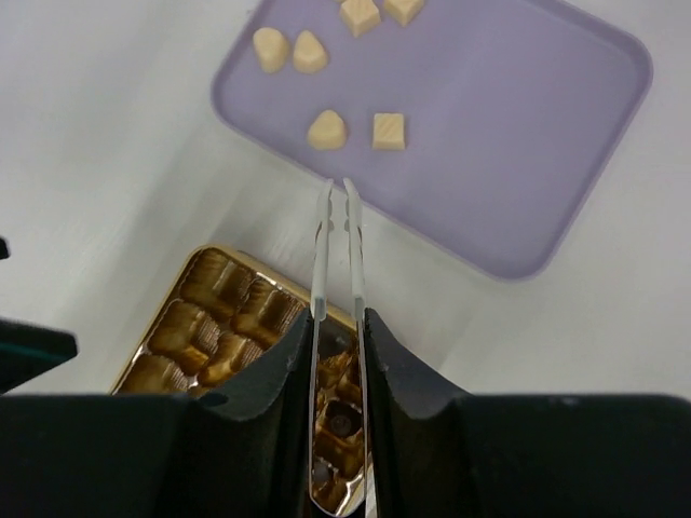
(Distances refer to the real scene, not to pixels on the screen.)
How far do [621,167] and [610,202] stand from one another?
0.029m

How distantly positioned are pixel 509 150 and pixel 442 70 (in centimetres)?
8.6

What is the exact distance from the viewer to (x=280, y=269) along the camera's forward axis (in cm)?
34.4

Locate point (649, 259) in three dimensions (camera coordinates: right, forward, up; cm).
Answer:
(23.9, 32.6, 0.0)

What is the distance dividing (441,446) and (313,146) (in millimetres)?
323

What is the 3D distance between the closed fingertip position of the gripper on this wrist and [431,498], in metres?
0.094

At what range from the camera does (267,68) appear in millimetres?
352

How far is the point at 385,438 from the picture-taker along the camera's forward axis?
92 millimetres

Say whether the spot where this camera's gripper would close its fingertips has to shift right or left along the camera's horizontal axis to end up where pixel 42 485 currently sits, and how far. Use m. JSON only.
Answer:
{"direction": "left", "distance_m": 0.020}

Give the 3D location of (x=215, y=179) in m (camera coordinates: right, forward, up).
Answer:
(-0.107, 0.353, 0.067)

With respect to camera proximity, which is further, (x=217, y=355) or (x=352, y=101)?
(x=352, y=101)

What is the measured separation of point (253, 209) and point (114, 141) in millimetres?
137

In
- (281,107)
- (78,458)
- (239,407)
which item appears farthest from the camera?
(281,107)

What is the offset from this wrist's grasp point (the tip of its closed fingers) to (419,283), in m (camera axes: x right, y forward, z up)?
(0.062, 0.187, 0.002)

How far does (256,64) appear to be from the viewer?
1.171 feet

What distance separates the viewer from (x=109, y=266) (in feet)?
1.160

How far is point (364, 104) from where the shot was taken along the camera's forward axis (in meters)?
0.348

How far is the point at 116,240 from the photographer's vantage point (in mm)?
355

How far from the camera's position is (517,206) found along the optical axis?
1.095 ft

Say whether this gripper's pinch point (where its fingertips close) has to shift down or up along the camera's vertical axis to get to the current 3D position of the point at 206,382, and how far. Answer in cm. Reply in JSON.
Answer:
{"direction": "down", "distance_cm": 6.6}

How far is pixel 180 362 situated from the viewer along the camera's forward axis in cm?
30.3

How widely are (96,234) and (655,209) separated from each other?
0.457 metres

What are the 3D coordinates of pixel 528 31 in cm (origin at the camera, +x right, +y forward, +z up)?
(15.2, 34.4, 18.8)

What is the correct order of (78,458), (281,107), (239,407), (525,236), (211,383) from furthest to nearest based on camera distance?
(281,107)
(525,236)
(211,383)
(239,407)
(78,458)

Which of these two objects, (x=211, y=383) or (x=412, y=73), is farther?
(x=412, y=73)

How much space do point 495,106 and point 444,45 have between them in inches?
2.61

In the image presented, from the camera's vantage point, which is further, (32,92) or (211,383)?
(32,92)
